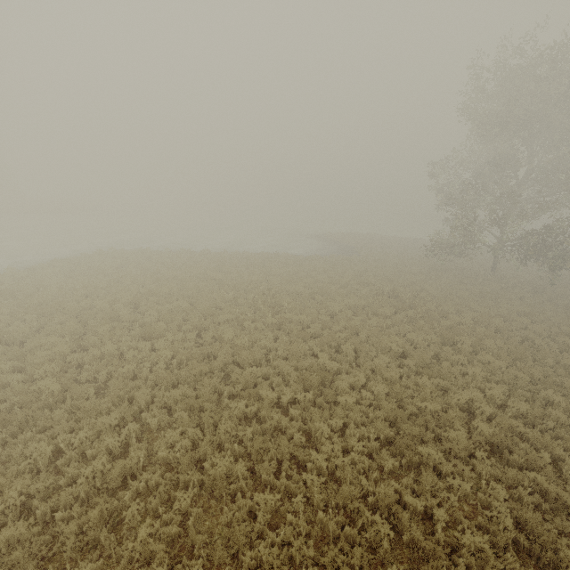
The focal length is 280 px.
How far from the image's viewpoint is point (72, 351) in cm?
1106

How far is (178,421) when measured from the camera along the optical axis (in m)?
8.08

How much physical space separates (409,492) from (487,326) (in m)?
12.5

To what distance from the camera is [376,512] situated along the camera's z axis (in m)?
6.40

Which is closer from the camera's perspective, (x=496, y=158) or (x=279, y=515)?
(x=279, y=515)

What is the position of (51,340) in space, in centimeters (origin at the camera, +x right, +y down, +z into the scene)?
(-897, 213, 1093)

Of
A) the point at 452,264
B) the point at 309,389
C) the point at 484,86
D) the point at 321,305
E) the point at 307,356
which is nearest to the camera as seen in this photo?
the point at 309,389

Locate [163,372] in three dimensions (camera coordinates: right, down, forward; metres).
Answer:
(-4.14, 2.98, 9.70)

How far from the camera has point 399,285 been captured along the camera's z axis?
851 inches

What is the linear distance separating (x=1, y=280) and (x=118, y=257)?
23.2ft

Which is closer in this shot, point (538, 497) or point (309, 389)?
point (538, 497)

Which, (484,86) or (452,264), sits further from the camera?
(452,264)

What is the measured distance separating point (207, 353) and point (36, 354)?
5991mm

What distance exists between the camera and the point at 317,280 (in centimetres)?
2175

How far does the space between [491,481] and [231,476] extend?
6.34 metres

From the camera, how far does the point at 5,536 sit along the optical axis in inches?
199

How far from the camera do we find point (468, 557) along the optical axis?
5363mm

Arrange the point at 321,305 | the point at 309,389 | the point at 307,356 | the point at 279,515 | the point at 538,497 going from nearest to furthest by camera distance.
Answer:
the point at 279,515 < the point at 538,497 < the point at 309,389 < the point at 307,356 < the point at 321,305

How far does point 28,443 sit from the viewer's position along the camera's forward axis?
7242 millimetres
